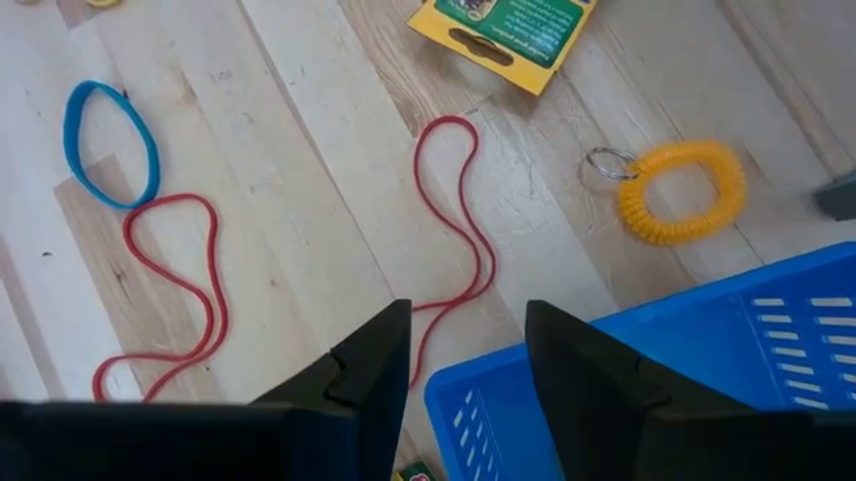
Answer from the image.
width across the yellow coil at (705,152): 0.06 m
